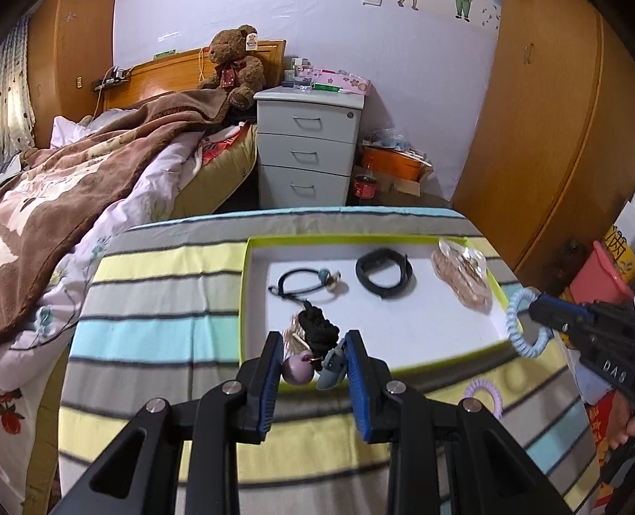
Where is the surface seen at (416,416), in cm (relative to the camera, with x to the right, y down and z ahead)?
(2.9, 4.5, 5.9)

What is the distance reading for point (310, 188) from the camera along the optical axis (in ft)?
3.448

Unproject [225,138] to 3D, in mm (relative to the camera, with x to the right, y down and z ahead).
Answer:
(-345, -458, 858)

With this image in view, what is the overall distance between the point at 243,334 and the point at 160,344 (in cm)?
8.8

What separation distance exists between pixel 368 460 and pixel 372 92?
1418mm

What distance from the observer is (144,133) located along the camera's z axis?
710mm

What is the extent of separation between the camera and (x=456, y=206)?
1.299 meters

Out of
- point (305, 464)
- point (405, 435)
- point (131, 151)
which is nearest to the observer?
point (405, 435)

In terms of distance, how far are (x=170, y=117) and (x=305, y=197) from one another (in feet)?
2.142

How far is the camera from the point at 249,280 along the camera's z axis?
0.246 meters

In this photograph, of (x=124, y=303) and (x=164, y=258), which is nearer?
(x=124, y=303)

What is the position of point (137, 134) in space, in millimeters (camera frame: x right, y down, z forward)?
(-665, -473, 709)

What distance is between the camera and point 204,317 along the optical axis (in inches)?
8.70

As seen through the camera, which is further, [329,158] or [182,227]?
[329,158]

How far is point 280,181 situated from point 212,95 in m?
0.506

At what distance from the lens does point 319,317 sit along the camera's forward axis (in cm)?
12.4

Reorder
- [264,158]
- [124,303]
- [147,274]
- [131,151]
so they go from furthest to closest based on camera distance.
[264,158] > [131,151] > [147,274] > [124,303]

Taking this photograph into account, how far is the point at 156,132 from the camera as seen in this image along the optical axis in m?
0.657

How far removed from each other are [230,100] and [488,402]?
3.815 feet

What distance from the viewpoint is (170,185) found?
0.546 m

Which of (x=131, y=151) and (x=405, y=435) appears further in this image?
(x=131, y=151)

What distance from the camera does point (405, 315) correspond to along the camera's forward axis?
0.806 ft

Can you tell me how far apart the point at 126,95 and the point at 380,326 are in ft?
6.825
